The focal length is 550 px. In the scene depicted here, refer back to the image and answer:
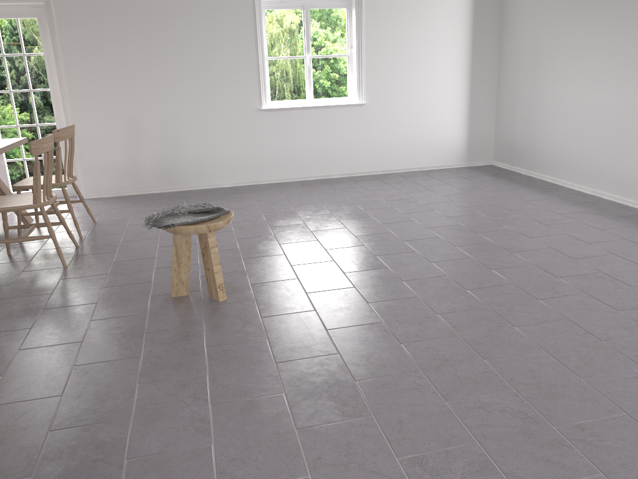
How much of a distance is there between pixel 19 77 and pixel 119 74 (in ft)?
3.42

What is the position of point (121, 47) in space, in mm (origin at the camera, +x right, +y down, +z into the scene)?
(-2057, -1992, 5744)

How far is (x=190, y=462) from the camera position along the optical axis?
1.91 meters

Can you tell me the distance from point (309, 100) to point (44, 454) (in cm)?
520

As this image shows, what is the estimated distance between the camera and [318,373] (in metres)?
2.43

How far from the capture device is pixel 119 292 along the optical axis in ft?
11.3

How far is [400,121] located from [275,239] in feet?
9.90

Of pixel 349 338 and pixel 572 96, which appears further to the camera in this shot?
pixel 572 96

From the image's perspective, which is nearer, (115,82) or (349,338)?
(349,338)

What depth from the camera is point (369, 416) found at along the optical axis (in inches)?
83.5

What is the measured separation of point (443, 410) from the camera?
2.14 metres

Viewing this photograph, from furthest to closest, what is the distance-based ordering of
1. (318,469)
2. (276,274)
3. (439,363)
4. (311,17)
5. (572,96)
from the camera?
(311,17)
(572,96)
(276,274)
(439,363)
(318,469)

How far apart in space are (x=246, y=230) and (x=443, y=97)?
3378 millimetres

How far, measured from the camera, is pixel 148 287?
348 centimetres

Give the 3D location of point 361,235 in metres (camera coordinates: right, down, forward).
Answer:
(0.34, -0.03, 4.38)

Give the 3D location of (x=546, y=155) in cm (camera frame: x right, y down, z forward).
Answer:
(247, -91, 600)

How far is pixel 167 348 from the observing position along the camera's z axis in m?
2.71

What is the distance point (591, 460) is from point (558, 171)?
179 inches

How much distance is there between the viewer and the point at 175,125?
240 inches

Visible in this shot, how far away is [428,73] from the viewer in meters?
6.56

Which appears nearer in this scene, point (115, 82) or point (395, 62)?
point (115, 82)

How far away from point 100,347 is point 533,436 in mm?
2015

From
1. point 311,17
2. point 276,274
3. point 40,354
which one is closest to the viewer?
point 40,354
